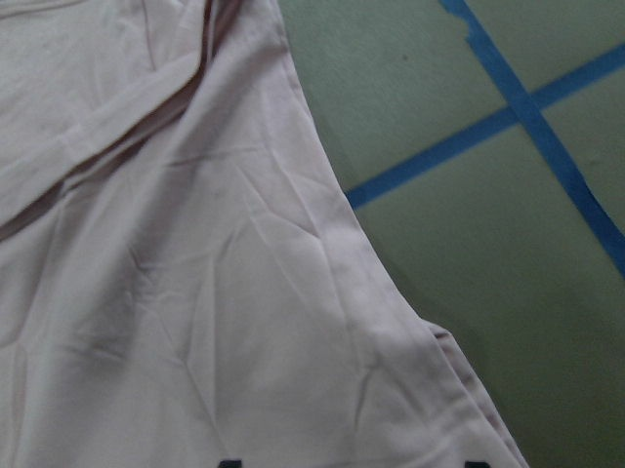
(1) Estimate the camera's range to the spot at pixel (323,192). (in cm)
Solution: approx. 22.0 cm
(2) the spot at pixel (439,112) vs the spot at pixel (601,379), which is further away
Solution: the spot at pixel (439,112)
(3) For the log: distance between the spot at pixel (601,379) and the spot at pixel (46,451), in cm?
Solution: approx. 25.9 cm
